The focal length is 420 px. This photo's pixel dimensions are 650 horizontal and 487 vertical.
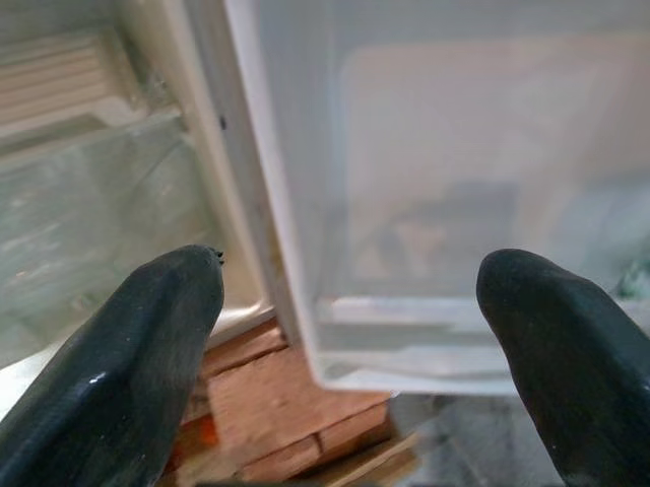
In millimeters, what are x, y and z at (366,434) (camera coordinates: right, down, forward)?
(50, 249, 536)

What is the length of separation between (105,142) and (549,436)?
38.8 cm

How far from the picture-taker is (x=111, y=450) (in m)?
0.058

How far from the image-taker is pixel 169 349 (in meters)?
0.071

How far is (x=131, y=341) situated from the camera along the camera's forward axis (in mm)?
61

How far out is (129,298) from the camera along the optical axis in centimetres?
6.8

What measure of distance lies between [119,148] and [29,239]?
0.401 ft

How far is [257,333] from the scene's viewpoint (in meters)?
0.504

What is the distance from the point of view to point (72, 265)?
42.5 cm

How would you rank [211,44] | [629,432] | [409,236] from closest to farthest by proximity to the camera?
1. [629,432]
2. [211,44]
3. [409,236]

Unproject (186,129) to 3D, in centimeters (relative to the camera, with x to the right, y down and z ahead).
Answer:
(-13.2, -10.6, 38.9)

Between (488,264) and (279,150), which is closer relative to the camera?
(488,264)

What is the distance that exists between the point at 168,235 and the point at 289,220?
29.2 cm

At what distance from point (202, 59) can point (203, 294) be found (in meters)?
0.196

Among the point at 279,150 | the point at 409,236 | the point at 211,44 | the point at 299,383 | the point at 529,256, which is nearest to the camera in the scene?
the point at 529,256

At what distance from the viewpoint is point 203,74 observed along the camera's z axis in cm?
24.4

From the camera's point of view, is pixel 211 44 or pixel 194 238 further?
pixel 194 238

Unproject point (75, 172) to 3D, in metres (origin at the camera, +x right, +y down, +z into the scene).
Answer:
(-0.222, -0.061, 0.366)

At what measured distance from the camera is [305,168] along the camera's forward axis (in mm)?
222

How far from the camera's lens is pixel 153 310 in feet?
0.219

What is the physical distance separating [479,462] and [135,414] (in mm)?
651

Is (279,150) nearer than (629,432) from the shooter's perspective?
No
